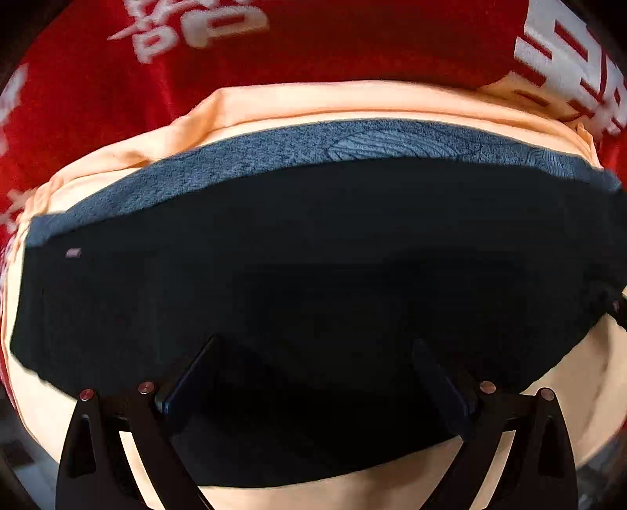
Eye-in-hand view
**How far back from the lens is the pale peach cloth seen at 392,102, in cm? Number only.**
13.8

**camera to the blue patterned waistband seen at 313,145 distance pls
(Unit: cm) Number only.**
13.5

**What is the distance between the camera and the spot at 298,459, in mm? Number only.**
104

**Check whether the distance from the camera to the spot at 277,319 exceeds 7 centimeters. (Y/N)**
Y

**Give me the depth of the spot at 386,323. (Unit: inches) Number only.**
4.8

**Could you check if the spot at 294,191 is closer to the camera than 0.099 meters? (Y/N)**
N

